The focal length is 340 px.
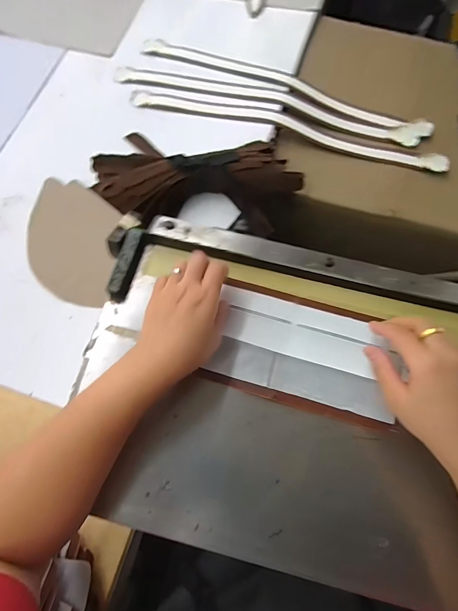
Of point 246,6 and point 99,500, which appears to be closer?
point 99,500

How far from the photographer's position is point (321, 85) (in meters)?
0.73

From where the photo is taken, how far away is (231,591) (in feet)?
1.20

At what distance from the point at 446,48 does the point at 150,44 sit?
593mm

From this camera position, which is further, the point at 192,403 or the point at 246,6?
the point at 246,6

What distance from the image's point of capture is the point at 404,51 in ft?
2.54

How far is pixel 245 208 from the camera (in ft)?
1.83

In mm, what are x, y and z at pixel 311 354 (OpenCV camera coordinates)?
(81, 54, 341)

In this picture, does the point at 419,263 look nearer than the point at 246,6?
Yes

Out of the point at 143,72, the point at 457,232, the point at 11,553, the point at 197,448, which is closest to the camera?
the point at 11,553

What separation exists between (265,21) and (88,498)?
923 mm

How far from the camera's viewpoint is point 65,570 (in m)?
0.32

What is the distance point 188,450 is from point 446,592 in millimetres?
258

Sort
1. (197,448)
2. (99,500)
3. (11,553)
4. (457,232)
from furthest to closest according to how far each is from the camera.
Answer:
(457,232)
(197,448)
(99,500)
(11,553)

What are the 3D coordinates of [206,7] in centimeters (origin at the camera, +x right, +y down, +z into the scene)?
(-5.5, -60.8, 79.6)

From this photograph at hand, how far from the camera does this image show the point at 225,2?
0.81m

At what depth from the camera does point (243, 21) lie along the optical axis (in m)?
0.78

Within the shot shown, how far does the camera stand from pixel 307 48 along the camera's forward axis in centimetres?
76.2

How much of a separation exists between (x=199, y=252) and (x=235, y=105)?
48.6cm

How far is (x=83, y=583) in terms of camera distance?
1.057ft

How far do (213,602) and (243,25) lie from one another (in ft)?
3.30

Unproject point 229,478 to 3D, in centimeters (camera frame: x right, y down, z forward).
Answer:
(-0.1, 16.4, 29.7)

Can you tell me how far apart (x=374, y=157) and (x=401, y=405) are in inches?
20.42
